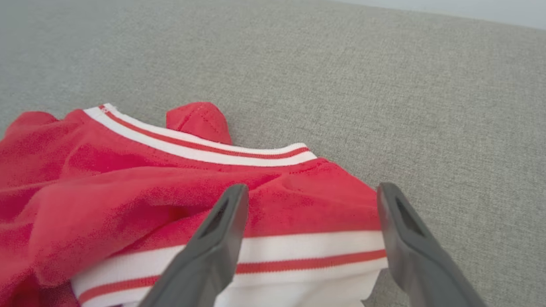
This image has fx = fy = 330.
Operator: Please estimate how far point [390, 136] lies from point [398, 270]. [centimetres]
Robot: Approximately 12.9 cm
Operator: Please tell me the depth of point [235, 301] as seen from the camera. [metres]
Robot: Approximately 0.108 m
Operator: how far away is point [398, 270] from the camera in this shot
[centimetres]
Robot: Approximately 8.0 cm
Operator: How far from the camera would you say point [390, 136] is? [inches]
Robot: Approximately 7.7 in
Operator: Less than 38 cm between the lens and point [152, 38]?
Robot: Yes
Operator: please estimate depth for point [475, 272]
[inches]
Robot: Approximately 5.6 in
